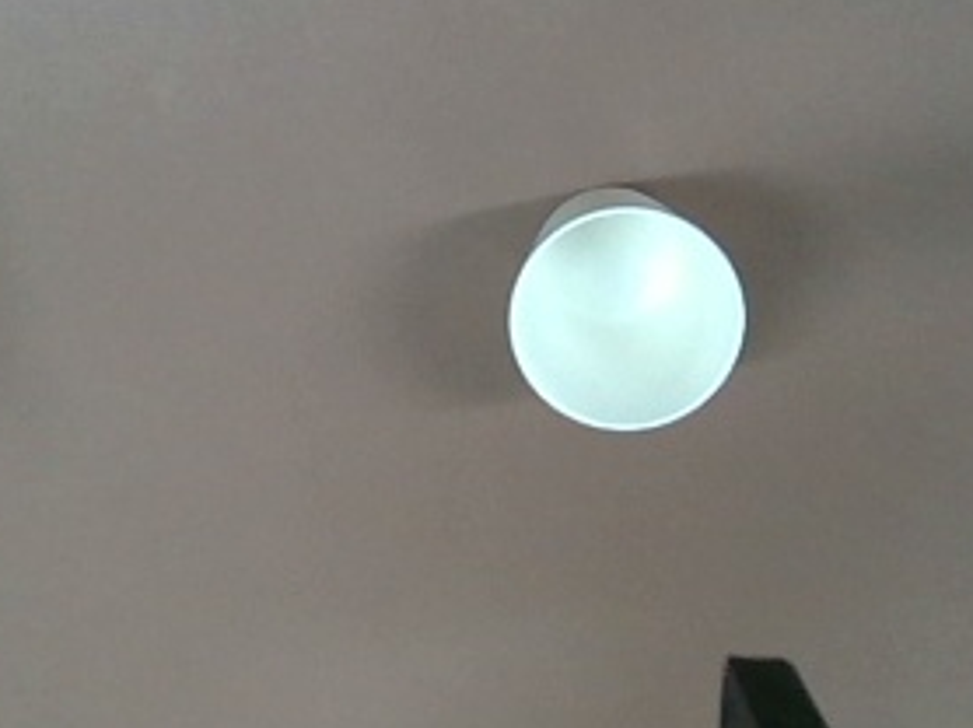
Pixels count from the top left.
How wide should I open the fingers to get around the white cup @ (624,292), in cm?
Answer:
I'd estimate 7.7 cm.
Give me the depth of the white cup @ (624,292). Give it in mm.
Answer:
I'd estimate 475 mm.
